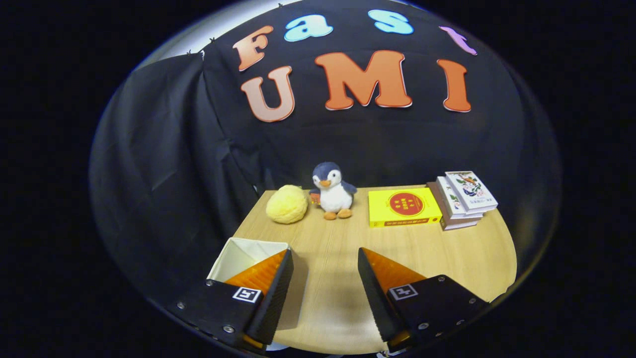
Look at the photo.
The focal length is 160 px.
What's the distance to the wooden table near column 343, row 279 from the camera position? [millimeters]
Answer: 370
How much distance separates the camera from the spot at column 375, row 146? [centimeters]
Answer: 67
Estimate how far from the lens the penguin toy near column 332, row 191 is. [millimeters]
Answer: 562
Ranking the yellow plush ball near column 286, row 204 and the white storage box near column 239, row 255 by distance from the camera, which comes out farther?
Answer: yellow plush ball
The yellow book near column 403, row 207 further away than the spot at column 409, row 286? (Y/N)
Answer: Y
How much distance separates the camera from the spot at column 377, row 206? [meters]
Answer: 0.55
